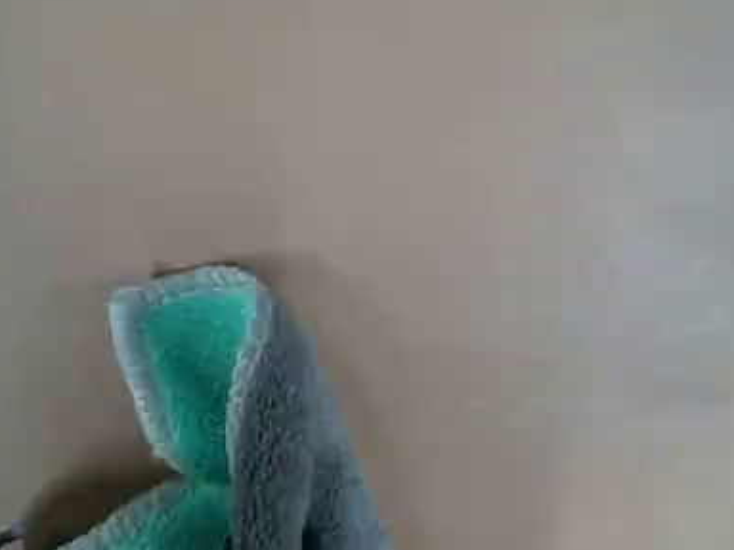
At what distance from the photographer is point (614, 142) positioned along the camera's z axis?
0.151 m

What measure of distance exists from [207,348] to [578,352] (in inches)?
3.17

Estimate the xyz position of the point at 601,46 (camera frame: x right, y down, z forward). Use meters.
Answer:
(0.044, -0.043, 0.145)

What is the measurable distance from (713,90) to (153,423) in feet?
0.426

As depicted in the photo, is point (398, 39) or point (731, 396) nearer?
point (398, 39)

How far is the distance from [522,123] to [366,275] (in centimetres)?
4.4

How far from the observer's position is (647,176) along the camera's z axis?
0.504ft

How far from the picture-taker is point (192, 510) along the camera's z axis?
14.8 centimetres

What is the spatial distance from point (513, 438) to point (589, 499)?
0.086 ft

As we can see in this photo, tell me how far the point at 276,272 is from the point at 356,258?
0.017m

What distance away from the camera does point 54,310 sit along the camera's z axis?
0.503 feet

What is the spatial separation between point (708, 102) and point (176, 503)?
0.133m

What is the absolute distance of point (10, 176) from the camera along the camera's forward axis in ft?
0.473

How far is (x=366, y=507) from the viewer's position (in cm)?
14.9

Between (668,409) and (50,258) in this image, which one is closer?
(50,258)

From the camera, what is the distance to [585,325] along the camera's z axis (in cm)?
16.3

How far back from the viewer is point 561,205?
0.154 m

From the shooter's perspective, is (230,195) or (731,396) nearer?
(230,195)

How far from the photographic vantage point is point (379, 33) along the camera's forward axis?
0.463 feet

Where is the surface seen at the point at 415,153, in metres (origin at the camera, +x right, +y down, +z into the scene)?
(0.009, -0.024, 0.149)

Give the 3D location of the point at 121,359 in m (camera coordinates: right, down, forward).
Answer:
(-0.050, 0.017, 0.148)
